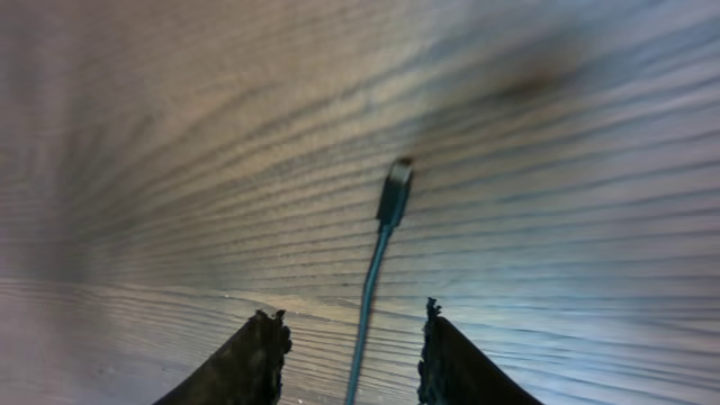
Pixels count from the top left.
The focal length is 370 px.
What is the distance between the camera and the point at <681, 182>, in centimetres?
about 12.4 cm
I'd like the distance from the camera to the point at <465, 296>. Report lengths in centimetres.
about 17.2 cm
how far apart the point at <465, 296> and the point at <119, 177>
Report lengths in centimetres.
about 23.5 cm
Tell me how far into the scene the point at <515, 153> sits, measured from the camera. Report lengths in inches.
about 5.6 in
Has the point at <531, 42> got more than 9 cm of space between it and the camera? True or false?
true
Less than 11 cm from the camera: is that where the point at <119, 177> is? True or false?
false
